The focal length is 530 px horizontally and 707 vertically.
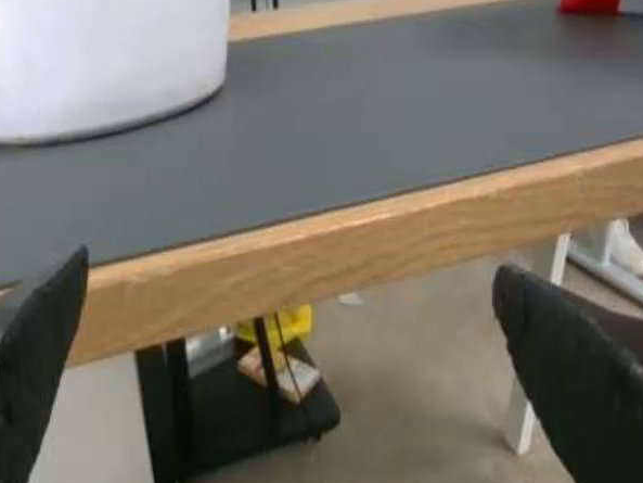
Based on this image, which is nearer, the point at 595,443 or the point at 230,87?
the point at 595,443

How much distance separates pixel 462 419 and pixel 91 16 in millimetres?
1203

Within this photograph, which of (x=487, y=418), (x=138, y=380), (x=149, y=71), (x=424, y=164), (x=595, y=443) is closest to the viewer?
(x=595, y=443)

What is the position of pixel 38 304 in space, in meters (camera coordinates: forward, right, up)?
(0.097, -0.056, -0.009)

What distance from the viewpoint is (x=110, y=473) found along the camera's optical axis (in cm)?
97.4

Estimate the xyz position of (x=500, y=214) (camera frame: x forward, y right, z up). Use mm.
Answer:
(247, 78, 9)

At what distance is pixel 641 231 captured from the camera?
6.626 feet

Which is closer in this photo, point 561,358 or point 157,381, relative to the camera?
point 561,358

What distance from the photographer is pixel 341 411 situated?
1314 millimetres

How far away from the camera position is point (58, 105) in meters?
0.285

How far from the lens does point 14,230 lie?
0.208 metres

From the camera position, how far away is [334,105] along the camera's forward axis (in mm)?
341

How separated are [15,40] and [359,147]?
0.617 ft

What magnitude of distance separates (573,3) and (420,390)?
3.099ft

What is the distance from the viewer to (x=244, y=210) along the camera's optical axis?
0.723 feet

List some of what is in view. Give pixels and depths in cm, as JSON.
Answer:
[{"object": "bowl", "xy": [64, 21], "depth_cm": 26.9}]

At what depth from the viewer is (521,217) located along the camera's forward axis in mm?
252

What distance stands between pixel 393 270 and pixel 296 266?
46 mm
